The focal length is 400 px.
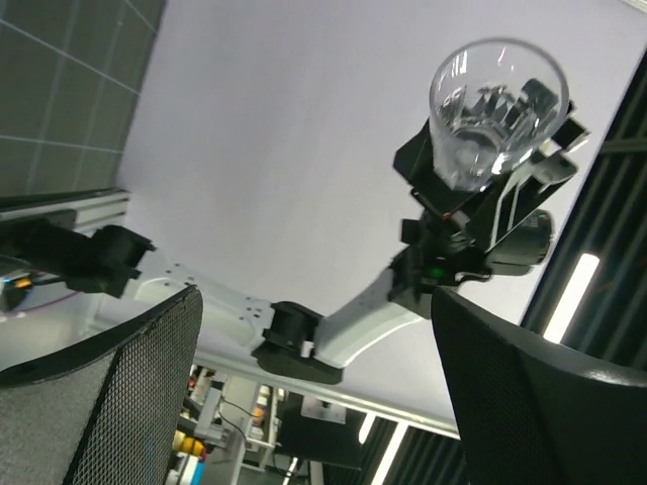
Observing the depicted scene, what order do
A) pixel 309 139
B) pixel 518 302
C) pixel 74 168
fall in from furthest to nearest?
pixel 518 302 > pixel 309 139 > pixel 74 168

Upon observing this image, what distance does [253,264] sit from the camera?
85.6cm

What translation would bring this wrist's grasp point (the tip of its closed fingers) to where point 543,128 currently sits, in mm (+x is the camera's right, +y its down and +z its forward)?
(114, -77, 49)

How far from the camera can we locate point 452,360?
12.1 centimetres

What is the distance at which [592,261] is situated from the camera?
219.0 cm

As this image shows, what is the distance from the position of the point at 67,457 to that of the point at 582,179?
3.386ft

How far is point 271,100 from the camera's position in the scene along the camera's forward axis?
0.789 metres

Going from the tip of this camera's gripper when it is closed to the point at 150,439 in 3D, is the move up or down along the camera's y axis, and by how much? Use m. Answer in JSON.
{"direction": "down", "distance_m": 0.031}

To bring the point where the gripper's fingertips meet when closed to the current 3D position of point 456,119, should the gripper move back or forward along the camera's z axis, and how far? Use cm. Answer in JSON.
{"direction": "forward", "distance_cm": 6.3}

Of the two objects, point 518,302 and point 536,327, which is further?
point 536,327

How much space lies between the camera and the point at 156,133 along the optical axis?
78.4cm

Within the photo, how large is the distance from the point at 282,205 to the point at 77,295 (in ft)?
1.378

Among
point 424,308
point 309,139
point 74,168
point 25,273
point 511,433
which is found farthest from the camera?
point 309,139

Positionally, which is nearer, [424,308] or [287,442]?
[424,308]

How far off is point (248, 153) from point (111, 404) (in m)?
0.766

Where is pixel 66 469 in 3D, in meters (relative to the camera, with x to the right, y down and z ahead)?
(-0.046, 0.040, 0.070)

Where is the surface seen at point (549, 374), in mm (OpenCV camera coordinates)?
(41, 24, 71)

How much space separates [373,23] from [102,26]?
488 millimetres

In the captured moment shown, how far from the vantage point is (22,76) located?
0.416 meters

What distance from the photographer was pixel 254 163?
0.812 metres

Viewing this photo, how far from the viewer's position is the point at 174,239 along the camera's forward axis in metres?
0.833

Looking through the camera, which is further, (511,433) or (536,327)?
(536,327)

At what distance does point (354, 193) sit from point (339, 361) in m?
0.406

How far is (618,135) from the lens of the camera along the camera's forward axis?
2.365 meters

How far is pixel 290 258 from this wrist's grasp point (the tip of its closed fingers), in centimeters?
71.4

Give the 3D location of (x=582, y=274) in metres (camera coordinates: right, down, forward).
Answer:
(1.459, 0.167, 2.220)
